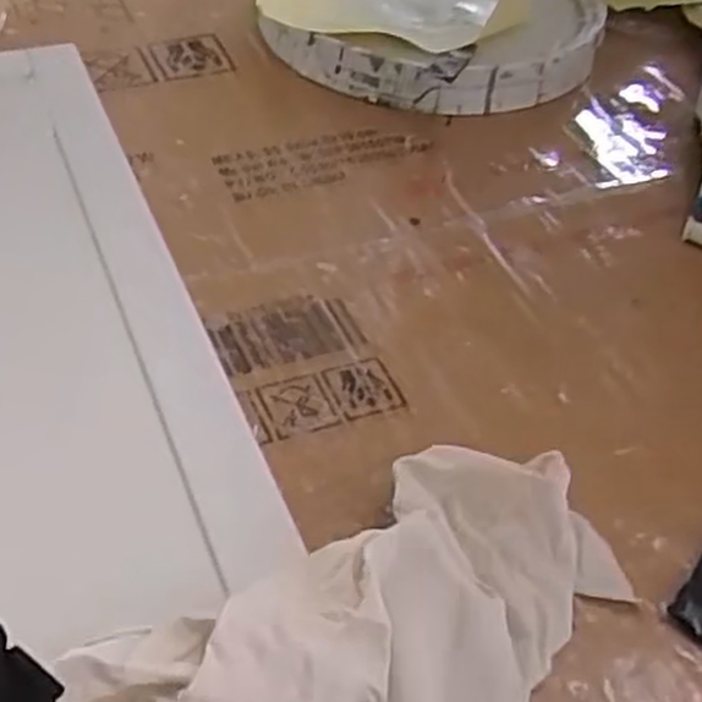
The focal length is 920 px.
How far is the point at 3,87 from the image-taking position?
67.9 centimetres

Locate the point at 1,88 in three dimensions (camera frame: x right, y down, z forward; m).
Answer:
(-0.270, -0.203, 0.679)

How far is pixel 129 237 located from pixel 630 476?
32.4 centimetres

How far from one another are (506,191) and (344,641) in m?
0.389

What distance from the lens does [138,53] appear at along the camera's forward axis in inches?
29.45

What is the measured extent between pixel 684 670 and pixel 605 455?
0.373ft

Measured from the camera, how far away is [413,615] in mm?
370

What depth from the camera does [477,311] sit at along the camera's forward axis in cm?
56.9

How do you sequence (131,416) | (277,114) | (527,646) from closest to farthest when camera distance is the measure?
(527,646) < (131,416) < (277,114)

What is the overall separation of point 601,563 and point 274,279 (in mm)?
248

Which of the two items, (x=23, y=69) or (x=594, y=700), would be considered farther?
(x=23, y=69)

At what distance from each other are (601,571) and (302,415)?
0.165 metres

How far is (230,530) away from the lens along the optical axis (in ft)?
1.368

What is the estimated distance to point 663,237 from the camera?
627mm

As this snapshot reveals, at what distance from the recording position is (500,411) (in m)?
0.515

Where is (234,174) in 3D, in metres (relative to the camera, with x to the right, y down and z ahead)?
(-0.083, -0.125, 0.639)

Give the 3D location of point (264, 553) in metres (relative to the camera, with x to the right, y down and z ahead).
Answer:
(-0.038, 0.088, 0.405)

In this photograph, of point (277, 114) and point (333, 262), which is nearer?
point (333, 262)

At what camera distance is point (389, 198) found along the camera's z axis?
0.631 meters

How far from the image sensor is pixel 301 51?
723mm

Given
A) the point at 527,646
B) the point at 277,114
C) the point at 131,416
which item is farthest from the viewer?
the point at 277,114

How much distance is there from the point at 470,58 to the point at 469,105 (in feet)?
0.119

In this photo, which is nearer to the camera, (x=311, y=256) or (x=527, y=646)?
(x=527, y=646)
